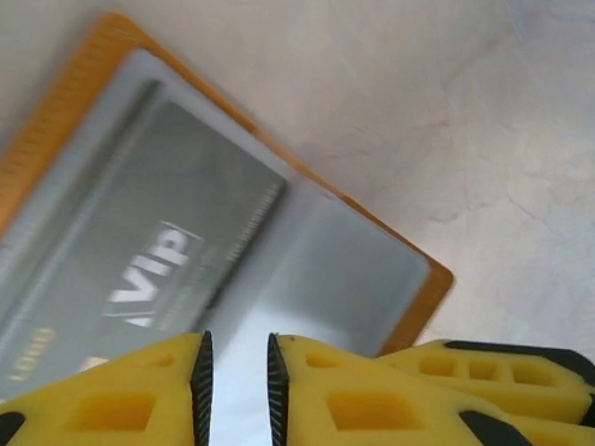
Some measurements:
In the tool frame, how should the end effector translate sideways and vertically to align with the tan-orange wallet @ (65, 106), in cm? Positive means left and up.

4.1, 3.4

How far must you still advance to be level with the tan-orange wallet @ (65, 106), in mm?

44

